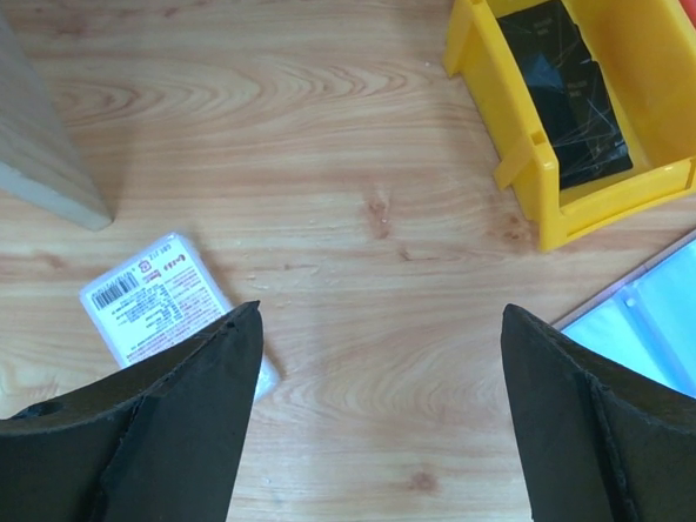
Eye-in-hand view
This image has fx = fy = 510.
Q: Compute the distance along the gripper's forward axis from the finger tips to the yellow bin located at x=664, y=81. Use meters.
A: 0.199 m
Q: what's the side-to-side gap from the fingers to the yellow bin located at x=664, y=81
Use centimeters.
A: 17.3 cm to the right
